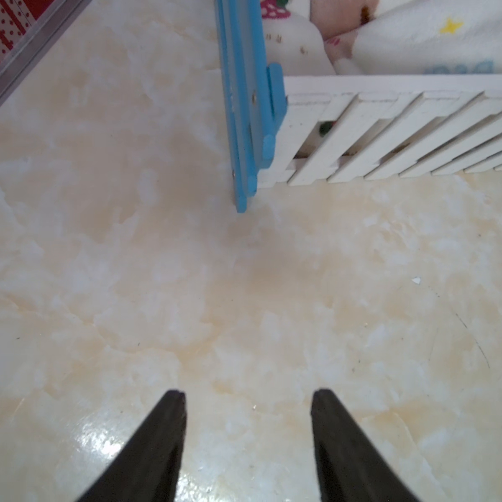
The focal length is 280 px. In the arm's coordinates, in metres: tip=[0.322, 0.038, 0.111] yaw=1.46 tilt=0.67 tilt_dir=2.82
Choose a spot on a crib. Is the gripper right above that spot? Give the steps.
Crib: pixel (360, 131)
Going straight down, the gripper lands at: (221, 354)
Gap right in the picture ≈ 0.066 m
Gap up in the picture ≈ 0.115 m
Picture right, in the arm's axes = (cos(yaw), sin(yaw)) = (cos(1.46), sin(1.46)) = (0.111, 0.994)
Picture up, in the arm's axes = (-sin(yaw), cos(yaw)) = (-0.994, 0.111)
Move = gap right · picture right + gap up · picture up = 0.066 · (0.111, 0.994) + 0.115 · (-0.994, 0.111) = (-0.107, 0.078) m
New position = tip + move = (0.322, 0.038) + (-0.107, 0.078) = (0.215, 0.116) m
Distance to move = √((-0.107)² + 0.078²) = 0.132 m
Lined up (within 0.02 m)? 0.132 ≥ 0.02, so no
